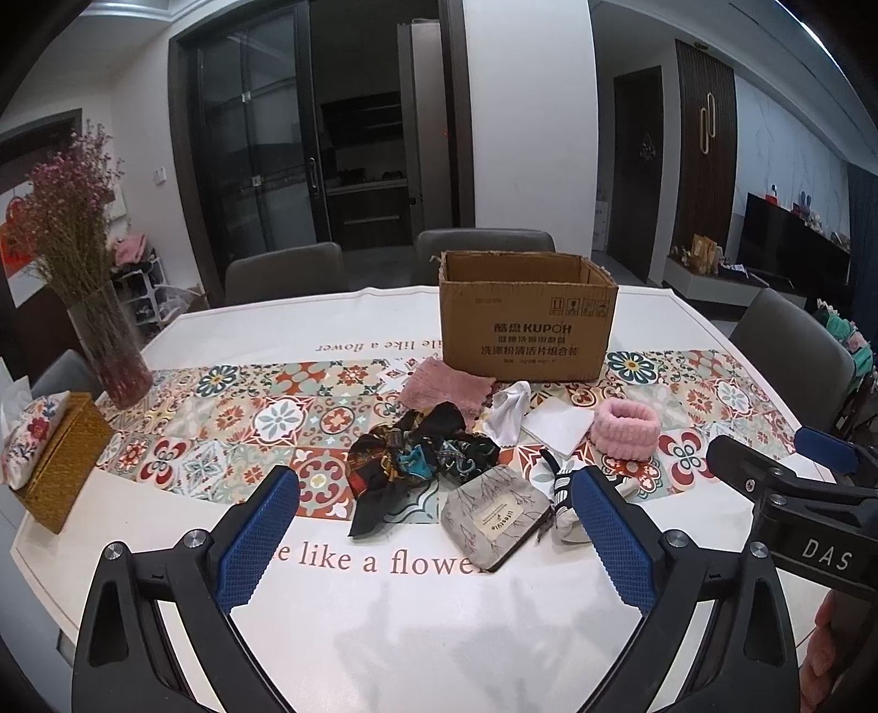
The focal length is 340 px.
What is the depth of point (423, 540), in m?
0.297
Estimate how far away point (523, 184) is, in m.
1.322
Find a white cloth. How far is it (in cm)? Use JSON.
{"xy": [559, 424], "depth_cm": 39.5}
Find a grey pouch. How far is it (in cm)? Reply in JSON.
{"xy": [495, 511], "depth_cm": 30.6}
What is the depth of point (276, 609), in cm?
23.2
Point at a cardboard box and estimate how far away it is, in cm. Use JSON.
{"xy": [519, 315], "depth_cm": 40.8}
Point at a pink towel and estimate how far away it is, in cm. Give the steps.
Position in the image: (434, 382)
Edge pixels: (408, 378), (482, 403)
Size in pixels = sqrt((482 - 408)^2 + (403 - 378)^2) = 78 px
True size: about 10.2 cm
Depth = focal length * true size / size in pixels = 340 * 10.2 / 78 = 44.5 cm
